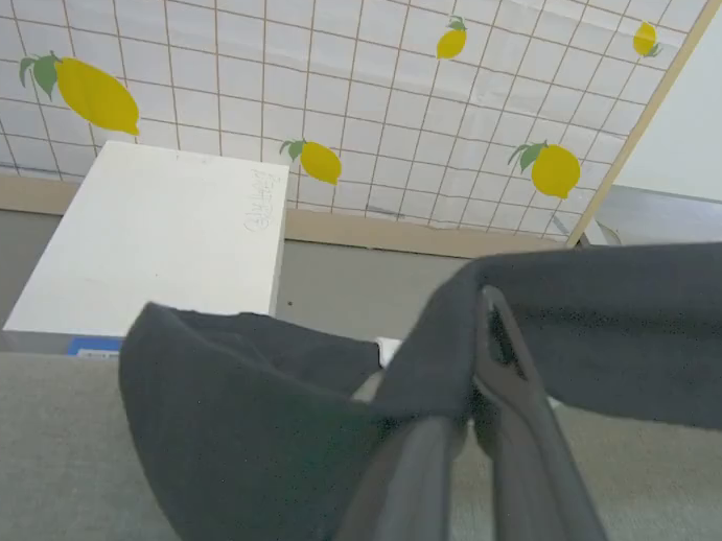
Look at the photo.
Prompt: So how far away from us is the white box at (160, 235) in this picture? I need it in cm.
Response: 60.3 cm

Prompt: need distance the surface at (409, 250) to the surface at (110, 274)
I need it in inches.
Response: 16.8 in

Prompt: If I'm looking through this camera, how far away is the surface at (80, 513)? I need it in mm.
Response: 203 mm

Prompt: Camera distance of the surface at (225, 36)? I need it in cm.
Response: 59.0 cm

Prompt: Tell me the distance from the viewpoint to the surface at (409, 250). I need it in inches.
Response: 32.7 in

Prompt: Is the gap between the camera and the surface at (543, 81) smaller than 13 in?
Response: no

